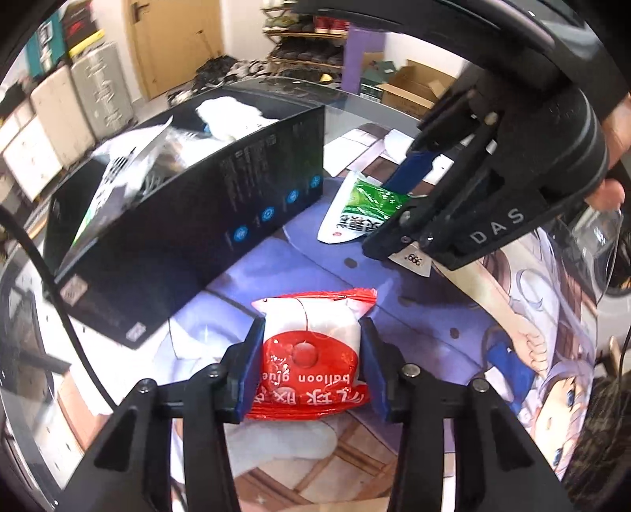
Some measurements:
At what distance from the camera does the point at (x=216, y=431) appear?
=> 4.8 centimeters
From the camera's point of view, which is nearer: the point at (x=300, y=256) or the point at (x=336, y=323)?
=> the point at (x=336, y=323)
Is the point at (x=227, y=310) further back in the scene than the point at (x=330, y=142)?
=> no
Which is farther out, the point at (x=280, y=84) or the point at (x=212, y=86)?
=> the point at (x=212, y=86)
